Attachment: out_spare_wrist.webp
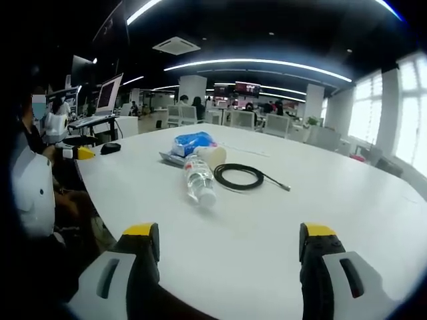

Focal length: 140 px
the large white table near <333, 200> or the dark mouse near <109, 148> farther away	the dark mouse
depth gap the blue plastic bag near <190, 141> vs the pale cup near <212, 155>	7.2cm
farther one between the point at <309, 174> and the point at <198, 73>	the point at <198, 73>
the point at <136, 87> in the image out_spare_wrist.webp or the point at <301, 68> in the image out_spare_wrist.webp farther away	the point at <136, 87> in the image out_spare_wrist.webp
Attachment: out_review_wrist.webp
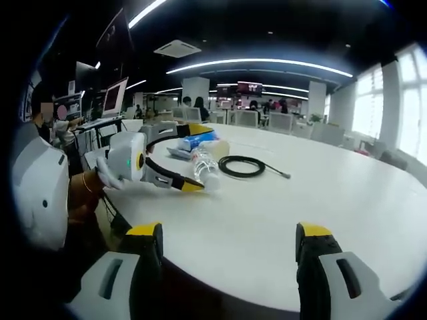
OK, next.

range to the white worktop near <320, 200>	26.8cm
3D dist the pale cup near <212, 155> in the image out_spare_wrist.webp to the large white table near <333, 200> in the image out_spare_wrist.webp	37.7cm
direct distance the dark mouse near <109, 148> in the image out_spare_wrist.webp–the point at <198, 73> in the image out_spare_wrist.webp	593.2cm
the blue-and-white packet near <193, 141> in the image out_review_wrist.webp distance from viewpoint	47.5cm
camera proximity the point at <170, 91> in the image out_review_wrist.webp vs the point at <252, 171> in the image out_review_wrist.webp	the point at <252, 171> in the image out_review_wrist.webp
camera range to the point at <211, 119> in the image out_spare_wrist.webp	405.6cm
